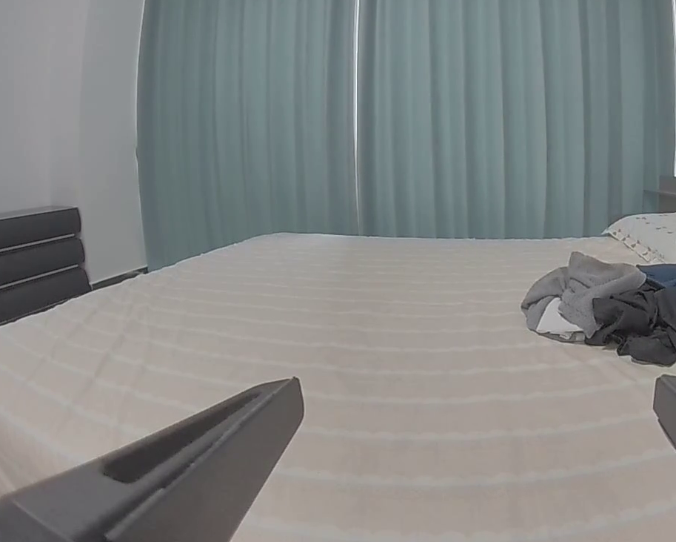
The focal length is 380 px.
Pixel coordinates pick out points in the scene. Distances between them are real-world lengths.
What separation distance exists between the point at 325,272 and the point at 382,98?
3.701 ft

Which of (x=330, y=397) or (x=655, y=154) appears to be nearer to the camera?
(x=330, y=397)

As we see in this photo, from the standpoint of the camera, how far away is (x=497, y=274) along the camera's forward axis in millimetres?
1064

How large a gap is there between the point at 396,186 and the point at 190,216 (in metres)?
1.400

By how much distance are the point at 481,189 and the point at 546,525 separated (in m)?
1.721

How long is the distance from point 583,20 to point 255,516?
2.158 metres

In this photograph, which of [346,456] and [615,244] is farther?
[615,244]

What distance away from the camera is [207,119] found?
2332 mm

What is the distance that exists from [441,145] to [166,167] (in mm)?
1824

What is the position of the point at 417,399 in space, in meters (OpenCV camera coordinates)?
(0.105, 0.186, 0.546)

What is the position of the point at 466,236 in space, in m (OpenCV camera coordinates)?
(0.648, -0.166, 1.902)

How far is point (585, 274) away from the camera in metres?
0.645

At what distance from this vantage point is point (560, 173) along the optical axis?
5.330 feet

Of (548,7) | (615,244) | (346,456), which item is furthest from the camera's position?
(548,7)

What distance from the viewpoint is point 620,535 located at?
0.850 ft

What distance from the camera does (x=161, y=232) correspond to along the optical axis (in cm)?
270.8

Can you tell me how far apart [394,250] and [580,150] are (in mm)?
1077

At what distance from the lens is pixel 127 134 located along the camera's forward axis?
2534 mm

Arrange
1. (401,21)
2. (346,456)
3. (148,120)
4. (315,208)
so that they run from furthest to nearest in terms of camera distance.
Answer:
(148,120), (315,208), (401,21), (346,456)

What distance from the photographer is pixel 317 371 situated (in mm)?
655

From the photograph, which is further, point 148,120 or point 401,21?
point 148,120

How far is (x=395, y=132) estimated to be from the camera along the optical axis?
1894 millimetres

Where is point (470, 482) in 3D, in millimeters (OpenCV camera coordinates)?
(126, 233, 382)
